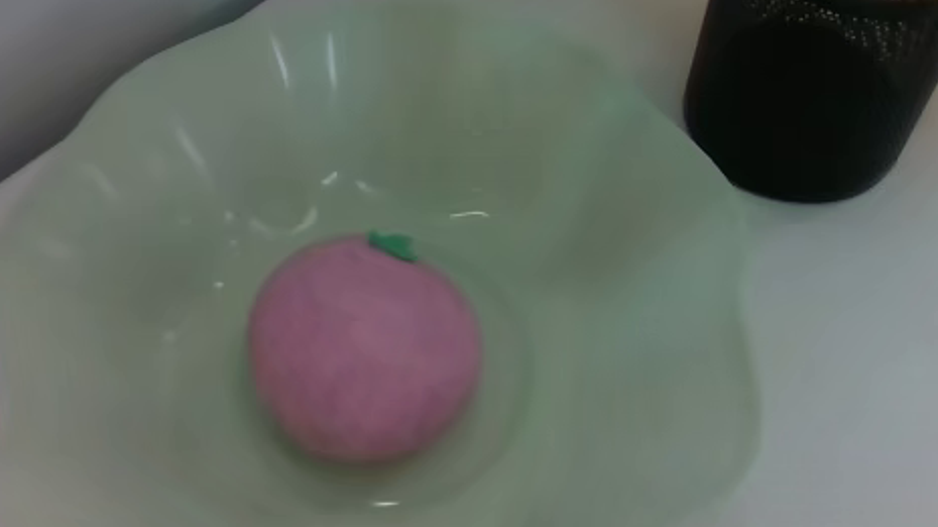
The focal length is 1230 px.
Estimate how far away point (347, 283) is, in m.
0.342
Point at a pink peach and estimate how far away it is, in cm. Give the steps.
Position in the image: (364, 348)
Edges: (280, 266), (441, 433)
Span in pixels = √((441 - 280)² + (433 - 266)²) = 232 px
Real span ≈ 6.6 cm
Distance = focal length · real span / span in pixels = 1230 · 6.6 / 232 = 35.0 cm
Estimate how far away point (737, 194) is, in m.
0.439
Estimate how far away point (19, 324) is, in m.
0.352
